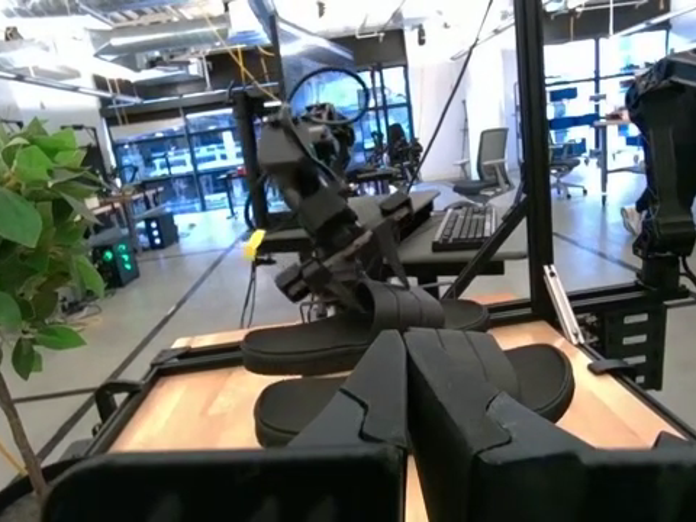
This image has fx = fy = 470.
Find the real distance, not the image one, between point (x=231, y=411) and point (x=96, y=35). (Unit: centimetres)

532 cm

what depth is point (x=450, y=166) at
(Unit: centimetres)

509 cm

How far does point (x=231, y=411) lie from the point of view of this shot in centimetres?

72 cm

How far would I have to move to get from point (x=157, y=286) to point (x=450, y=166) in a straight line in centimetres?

324 cm

